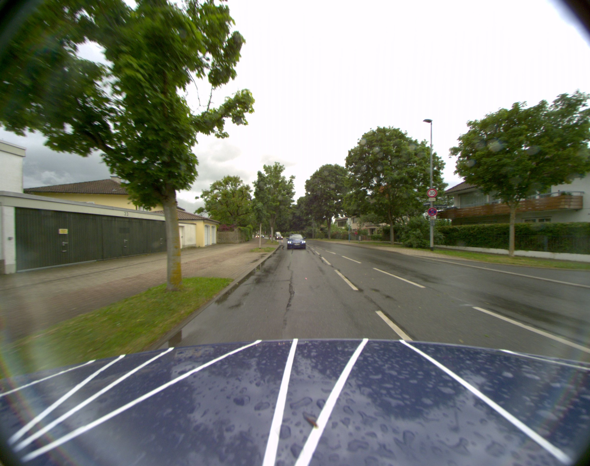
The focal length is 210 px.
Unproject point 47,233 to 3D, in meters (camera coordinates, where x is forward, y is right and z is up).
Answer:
(8.19, -9.85, 0.09)

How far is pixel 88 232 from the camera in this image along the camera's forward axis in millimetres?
9841

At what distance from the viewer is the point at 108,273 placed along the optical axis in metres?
8.05

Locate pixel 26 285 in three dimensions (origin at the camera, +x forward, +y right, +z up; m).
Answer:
(6.16, -8.01, -1.50)

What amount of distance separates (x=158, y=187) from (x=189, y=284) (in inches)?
122

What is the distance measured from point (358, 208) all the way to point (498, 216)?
12.5m

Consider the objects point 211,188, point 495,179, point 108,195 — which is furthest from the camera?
point 211,188

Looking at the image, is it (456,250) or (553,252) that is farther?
(456,250)

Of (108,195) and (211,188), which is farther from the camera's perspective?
(211,188)

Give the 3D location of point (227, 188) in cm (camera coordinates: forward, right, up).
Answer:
(3520, -1168, 791)

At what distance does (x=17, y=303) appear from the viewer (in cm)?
474

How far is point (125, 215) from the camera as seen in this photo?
11873 millimetres

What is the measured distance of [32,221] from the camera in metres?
7.75

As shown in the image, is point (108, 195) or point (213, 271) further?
point (108, 195)

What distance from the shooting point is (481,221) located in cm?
2069

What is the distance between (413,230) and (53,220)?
2146 centimetres

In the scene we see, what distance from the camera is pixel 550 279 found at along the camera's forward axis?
6337 millimetres

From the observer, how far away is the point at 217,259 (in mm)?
12430

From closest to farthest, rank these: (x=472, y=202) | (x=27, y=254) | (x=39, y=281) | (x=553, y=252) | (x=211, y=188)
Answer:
(x=39, y=281), (x=27, y=254), (x=553, y=252), (x=472, y=202), (x=211, y=188)

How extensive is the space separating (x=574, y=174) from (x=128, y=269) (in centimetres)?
2083

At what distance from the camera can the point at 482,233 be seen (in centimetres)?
1619

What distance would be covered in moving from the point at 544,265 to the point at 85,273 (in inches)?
783

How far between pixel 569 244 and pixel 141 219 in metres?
25.1
